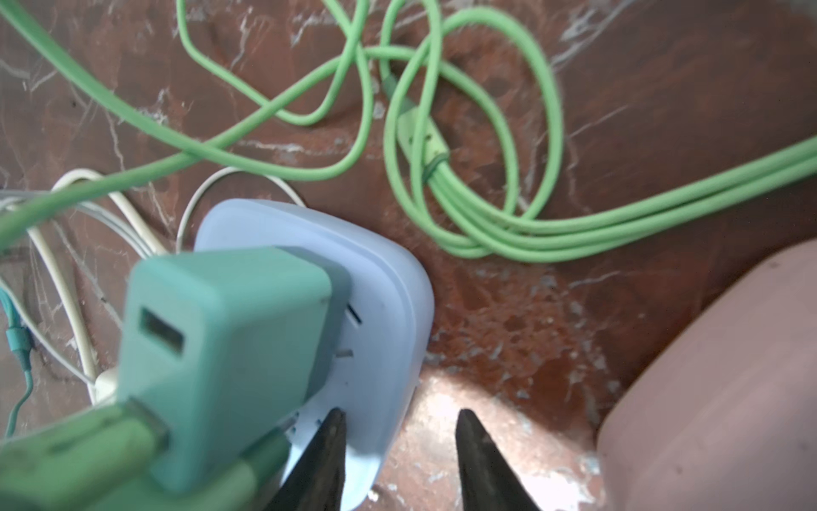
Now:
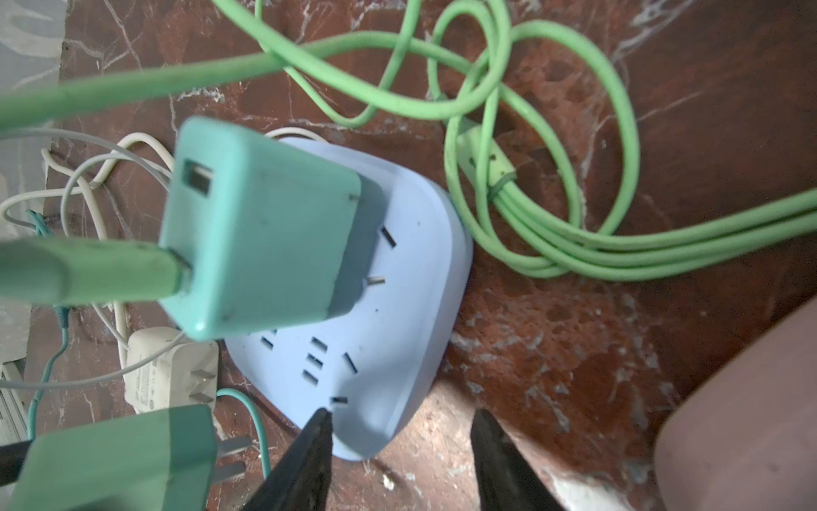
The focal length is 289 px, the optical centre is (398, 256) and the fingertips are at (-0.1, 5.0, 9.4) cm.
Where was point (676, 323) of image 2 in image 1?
[618, 326]
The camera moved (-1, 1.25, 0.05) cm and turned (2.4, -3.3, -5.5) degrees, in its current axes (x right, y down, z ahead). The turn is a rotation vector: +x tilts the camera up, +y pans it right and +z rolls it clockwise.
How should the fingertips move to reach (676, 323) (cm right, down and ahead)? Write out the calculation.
In image 1: (618, 326)
Lens distortion: small
Without the rotation = (618, 326) rotated by (-2.4, 3.3, 5.5) degrees = (640, 366)
Shift in y = 366 - 323 = 43 px
Pixels from centre = 366 - 256 = 110 px
Depth = (focal length * move down - pixels from centre * move ahead) / shift = (289 * 1.25 - 110 * 0.05) / 43 = (361.25 - 5.5) / 43 = 355.75 / 43 = 8.3 cm
Right of the camera = (x - centre x) * depth / focal length = (676 - 398) * 8.3 / 289 = 8.0 cm
Down from the camera = (y - centre y) * depth / focal length = (323 - 256) * 8.3 / 289 = 1.9 cm
Offset = (right, down, depth) - fingertips = (8.0, 1.9, 8.3) - (-0.1, 5.0, 9.4) = (8.1, -3.1, -1.1) cm
Between the fingers? no
